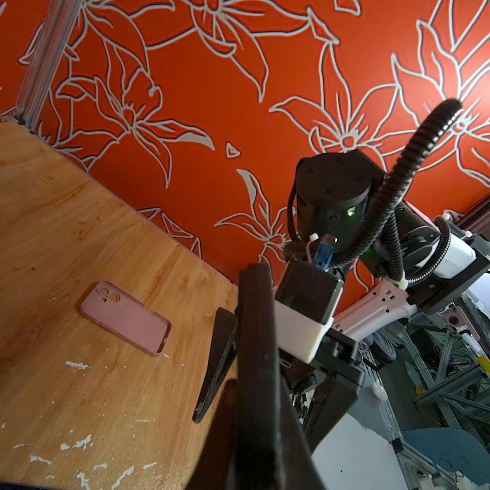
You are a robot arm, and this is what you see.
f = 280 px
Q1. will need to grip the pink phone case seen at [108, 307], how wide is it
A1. It measures about 68 millimeters.

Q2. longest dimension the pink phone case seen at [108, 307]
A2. Estimated 151 millimeters.

